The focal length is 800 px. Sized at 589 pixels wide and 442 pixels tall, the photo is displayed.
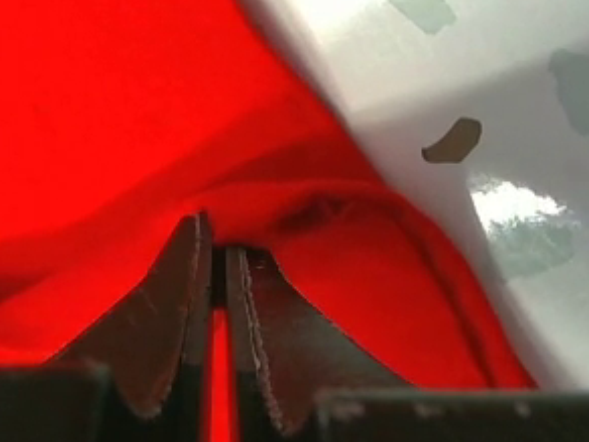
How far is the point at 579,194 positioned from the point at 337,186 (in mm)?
45

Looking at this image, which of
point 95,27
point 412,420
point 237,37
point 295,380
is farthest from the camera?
point 95,27

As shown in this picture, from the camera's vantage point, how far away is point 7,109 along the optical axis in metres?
0.234

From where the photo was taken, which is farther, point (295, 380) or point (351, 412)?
point (295, 380)

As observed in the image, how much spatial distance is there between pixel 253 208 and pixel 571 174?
0.064 meters

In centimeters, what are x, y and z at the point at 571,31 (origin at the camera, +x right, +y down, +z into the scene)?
(4.0, -2.8, 11.7)

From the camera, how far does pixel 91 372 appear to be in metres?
0.036

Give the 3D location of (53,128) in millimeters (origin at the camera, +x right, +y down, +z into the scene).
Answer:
(-69, -26, 221)

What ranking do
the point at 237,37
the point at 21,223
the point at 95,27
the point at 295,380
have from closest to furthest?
1. the point at 295,380
2. the point at 237,37
3. the point at 95,27
4. the point at 21,223

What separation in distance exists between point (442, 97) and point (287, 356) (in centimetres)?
6.9

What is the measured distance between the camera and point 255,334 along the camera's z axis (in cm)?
9.0

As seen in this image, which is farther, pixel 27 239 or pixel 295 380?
pixel 27 239

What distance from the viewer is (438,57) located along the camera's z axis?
133 mm

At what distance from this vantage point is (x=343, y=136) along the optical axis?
15.4cm

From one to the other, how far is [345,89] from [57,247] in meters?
0.141

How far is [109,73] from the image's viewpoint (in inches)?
7.49

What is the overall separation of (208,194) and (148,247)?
33 millimetres

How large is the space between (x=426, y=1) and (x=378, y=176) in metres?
0.039

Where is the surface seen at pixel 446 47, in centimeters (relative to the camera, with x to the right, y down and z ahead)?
(2.5, -2.9, 13.1)

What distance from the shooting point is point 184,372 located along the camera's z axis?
7.8 cm

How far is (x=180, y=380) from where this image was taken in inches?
2.98

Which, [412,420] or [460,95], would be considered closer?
[412,420]

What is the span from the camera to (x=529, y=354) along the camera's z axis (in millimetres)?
154
